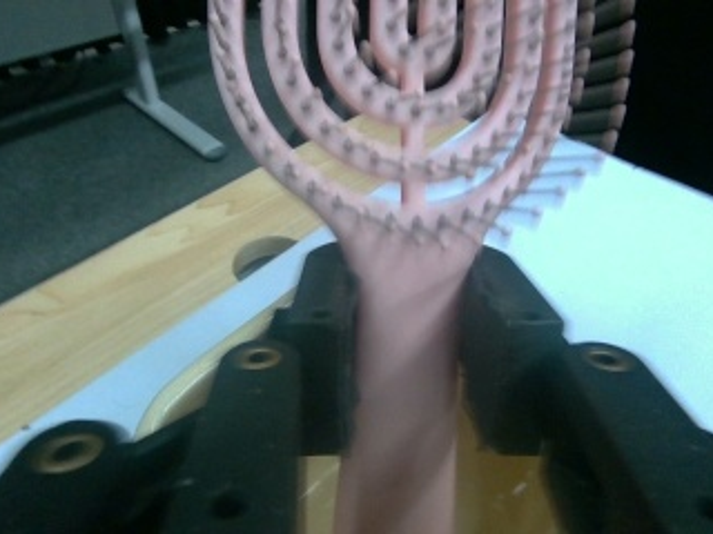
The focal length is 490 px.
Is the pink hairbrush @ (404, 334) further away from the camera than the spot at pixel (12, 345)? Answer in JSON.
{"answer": false}
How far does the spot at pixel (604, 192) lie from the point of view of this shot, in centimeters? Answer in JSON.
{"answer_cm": 34.8}
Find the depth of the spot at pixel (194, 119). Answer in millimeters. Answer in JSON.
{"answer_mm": 1587}
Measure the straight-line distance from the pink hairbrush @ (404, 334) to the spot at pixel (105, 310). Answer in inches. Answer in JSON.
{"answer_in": 9.5}
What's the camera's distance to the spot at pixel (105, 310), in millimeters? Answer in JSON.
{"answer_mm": 276}
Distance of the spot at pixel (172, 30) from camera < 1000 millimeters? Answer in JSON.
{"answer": false}
